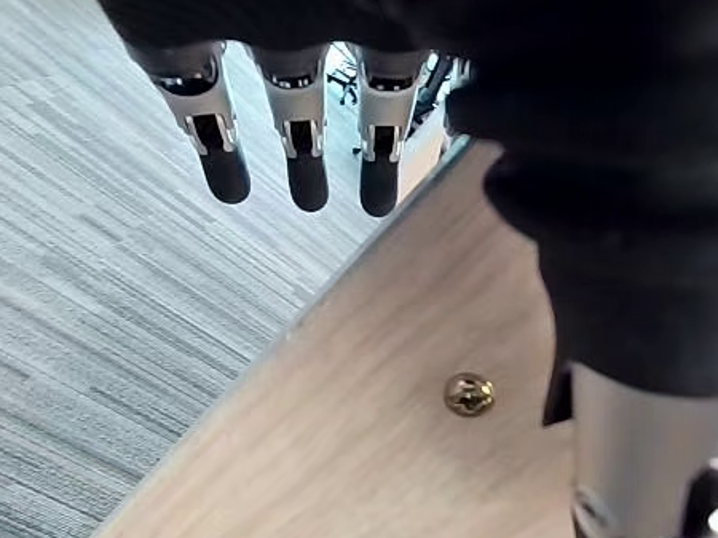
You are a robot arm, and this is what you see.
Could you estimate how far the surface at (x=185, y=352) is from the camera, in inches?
41.4in

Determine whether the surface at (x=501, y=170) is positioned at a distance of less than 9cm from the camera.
yes

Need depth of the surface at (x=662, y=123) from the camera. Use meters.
0.044m

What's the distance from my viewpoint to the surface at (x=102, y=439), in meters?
0.780m

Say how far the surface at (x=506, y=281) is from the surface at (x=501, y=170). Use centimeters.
2.6cm

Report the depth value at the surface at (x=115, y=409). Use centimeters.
83.5cm

